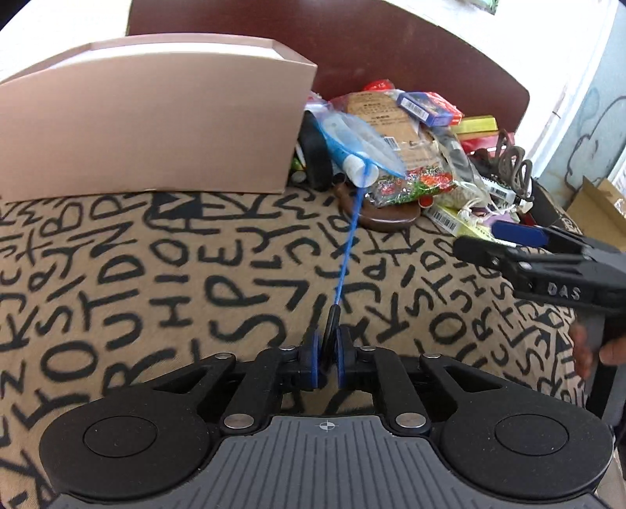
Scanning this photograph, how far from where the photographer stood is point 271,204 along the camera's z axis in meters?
0.250

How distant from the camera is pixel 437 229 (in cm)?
31.3

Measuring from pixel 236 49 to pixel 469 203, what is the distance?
387 mm

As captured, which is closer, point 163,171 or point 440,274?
point 163,171

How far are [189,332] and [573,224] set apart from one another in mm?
849

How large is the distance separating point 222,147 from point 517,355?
0.306 m

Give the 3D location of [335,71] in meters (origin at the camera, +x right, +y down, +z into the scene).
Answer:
(0.017, -0.328, 0.414)

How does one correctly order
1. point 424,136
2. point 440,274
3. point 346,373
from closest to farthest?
point 346,373 < point 440,274 < point 424,136

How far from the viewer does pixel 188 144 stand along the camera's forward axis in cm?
19.6

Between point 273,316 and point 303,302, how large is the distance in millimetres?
24

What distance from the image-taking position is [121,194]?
207mm

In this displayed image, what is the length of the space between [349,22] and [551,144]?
795 mm

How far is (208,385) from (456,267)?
10.30 inches

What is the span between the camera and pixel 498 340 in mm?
217

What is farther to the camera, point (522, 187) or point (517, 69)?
point (517, 69)

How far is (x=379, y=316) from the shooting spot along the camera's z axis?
19.9 cm

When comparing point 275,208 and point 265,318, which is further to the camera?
point 275,208

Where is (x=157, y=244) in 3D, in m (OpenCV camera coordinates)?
(-0.120, -0.015, 0.185)

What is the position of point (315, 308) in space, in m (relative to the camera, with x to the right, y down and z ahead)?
(-0.006, 0.027, 0.188)

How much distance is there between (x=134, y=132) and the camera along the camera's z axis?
0.558ft

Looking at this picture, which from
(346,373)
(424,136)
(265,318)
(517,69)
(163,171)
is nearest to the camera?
(346,373)

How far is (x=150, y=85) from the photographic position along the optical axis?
14.8 centimetres

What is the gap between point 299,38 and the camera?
0.355 metres
